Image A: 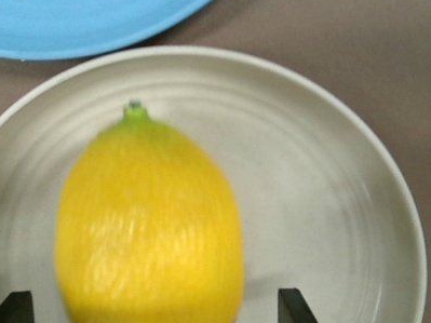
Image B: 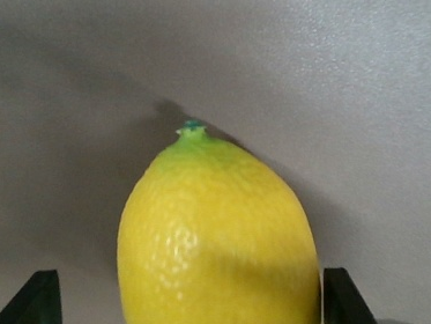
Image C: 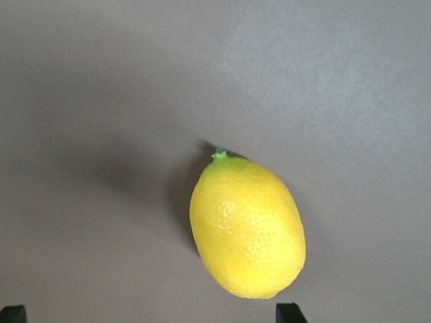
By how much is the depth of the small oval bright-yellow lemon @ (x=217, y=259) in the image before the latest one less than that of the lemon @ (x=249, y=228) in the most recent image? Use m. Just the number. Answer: 0.108
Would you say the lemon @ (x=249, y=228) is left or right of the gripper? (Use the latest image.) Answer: right
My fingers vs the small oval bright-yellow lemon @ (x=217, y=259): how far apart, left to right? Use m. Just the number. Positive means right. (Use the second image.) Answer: 0.009
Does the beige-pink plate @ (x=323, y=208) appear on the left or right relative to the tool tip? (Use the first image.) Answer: right
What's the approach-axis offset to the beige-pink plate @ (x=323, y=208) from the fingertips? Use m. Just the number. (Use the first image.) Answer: 0.010
